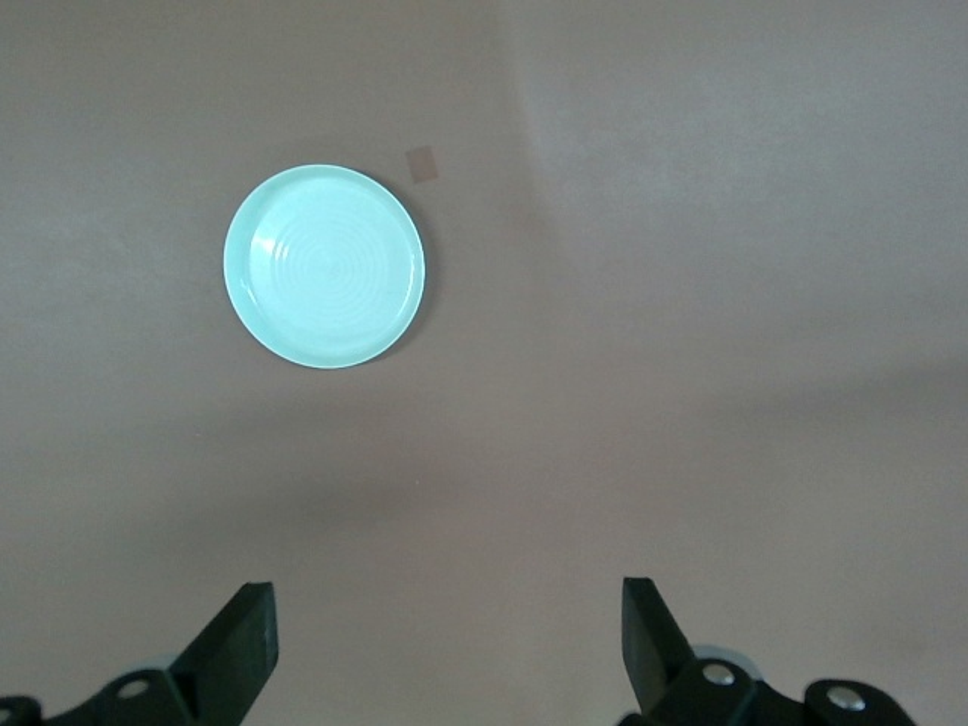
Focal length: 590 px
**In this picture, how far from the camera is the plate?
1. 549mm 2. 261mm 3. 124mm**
1

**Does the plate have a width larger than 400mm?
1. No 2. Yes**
1

